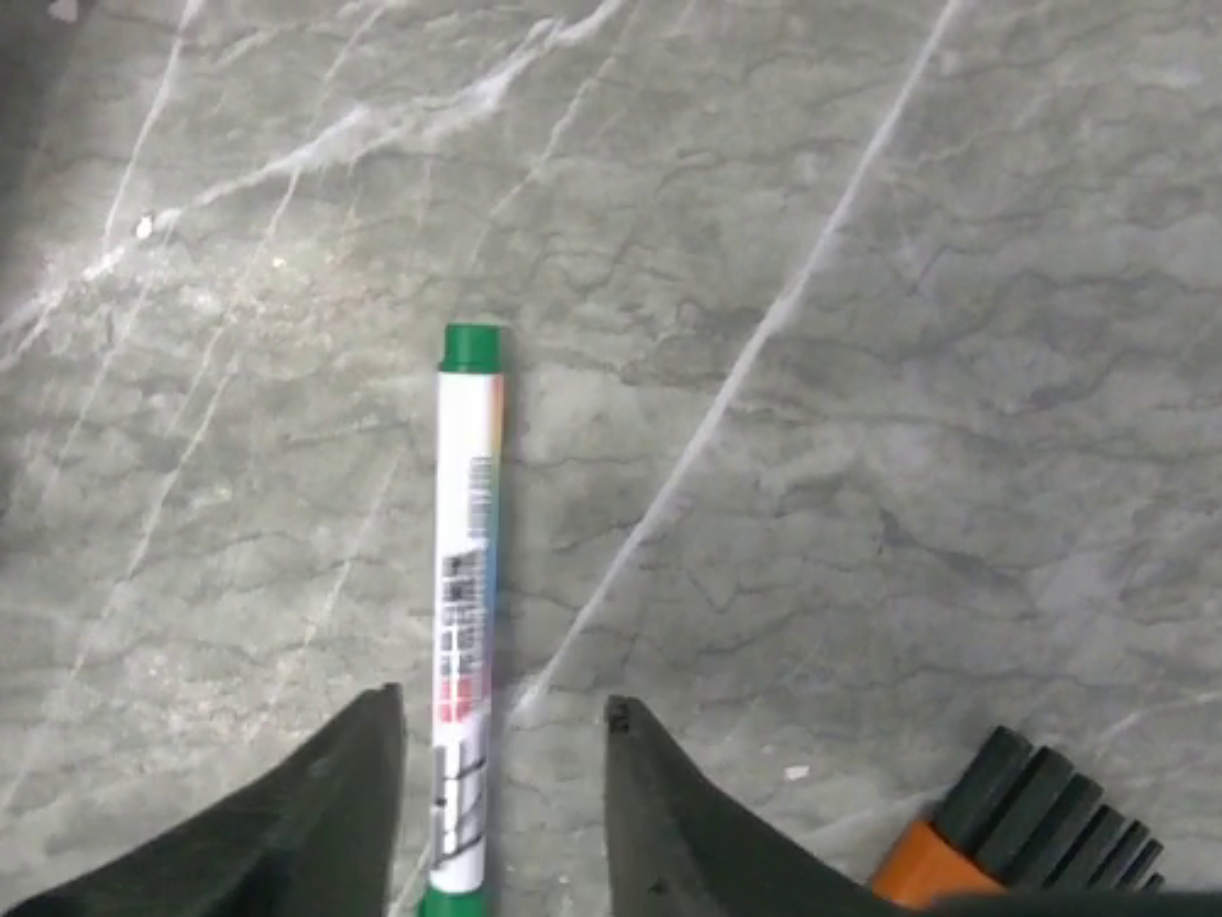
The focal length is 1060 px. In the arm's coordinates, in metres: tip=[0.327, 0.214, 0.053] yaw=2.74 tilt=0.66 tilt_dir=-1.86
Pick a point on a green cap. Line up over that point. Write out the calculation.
Green cap: pixel (453, 910)
Where the gripper would land: (530, 635)
Offset right in the picture ≈ -0.013 m
Offset up in the picture ≈ -0.050 m
Picture right, in the arm's axes = (cos(yaw), sin(yaw)) = (cos(2.74), sin(2.74)) = (-0.920, 0.391)
Picture up, in the arm's axes = (-sin(yaw), cos(yaw)) = (-0.391, -0.920)
Move = offset right × picture right + offset up × picture up = -0.013 × (-0.920, 0.391) + (-0.050) × (-0.391, -0.920) = (0.032, 0.041) m
New position = tip + move = (0.327, 0.214) + (0.032, 0.041) = (0.359, 0.255) m
Length of the move = √(0.032² + 0.041²) = 0.052 m
Lined up already (within 0.02 m)? 0.052 ≥ 0.02, so no
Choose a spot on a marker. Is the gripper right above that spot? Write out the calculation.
Marker: pixel (465, 385)
Where the gripper would land: (530, 635)
Offset right in the picture ≈ -0.010 m
Offset up in the picture ≈ 0.045 m
Picture right, in the arm's axes = (cos(yaw), sin(yaw)) = (cos(2.74), sin(2.74)) = (-0.920, 0.391)
Picture up, in the arm's axes = (-sin(yaw), cos(yaw)) = (-0.391, -0.920)
Move = offset right × picture right + offset up × picture up = -0.010 × (-0.920, 0.391) + 0.045 × (-0.391, -0.920) = (-0.008, -0.045) m
New position = tip + move = (0.327, 0.214) + (-0.008, -0.045) = (0.319, 0.169) m
Length of the move = √((-0.008)² + (-0.045)²) = 0.046 m
Lined up (within 0.02 m)? 0.046 ≥ 0.02, so no
